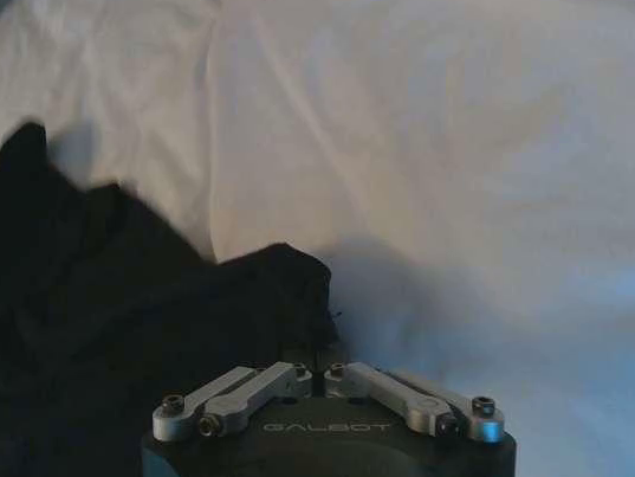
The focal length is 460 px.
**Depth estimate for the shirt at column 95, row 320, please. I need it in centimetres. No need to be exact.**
36 centimetres

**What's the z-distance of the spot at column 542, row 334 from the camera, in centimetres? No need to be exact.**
22 centimetres

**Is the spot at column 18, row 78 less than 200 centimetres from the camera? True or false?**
True

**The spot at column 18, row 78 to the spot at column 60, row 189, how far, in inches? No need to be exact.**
18 inches

